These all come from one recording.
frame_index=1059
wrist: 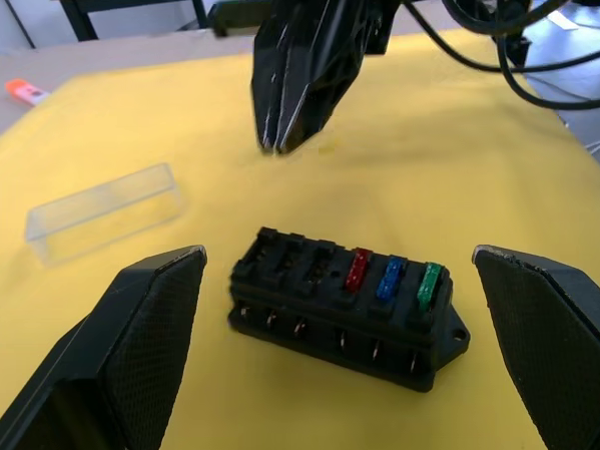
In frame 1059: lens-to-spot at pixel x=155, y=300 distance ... 7.1 cm.
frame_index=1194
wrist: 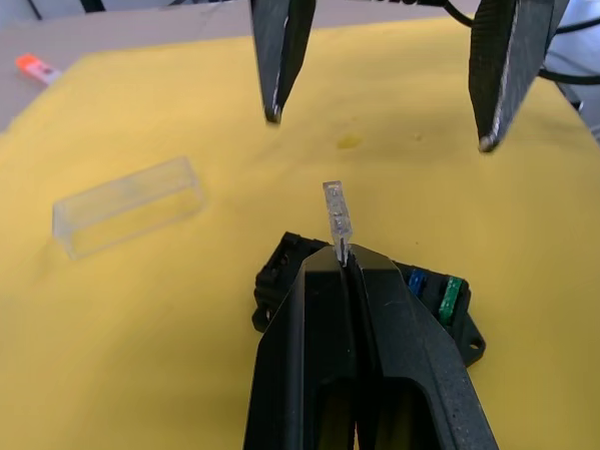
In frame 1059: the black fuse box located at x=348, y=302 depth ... 14.9 cm.
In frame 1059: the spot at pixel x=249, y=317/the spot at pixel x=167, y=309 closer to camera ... The spot at pixel x=167, y=309.
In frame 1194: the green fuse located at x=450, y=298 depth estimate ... 15.1 cm.
